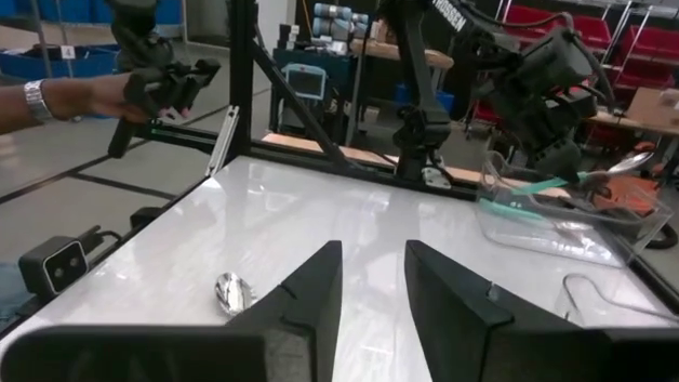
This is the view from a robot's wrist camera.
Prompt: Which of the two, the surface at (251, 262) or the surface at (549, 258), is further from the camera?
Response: It's the surface at (549, 258).

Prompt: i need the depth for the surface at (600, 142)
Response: 2962 millimetres, roughly.

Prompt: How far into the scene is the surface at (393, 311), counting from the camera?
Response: Looks like 397 millimetres.

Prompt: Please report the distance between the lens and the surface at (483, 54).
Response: Maybe 518 millimetres.

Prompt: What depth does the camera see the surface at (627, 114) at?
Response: I'd estimate 2604 millimetres.

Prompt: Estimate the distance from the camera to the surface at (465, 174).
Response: Roughly 775 millimetres from the viewpoint.

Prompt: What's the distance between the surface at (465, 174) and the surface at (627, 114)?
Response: Roughly 2681 millimetres.

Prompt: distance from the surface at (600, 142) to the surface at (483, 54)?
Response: Somewhere around 3174 millimetres.

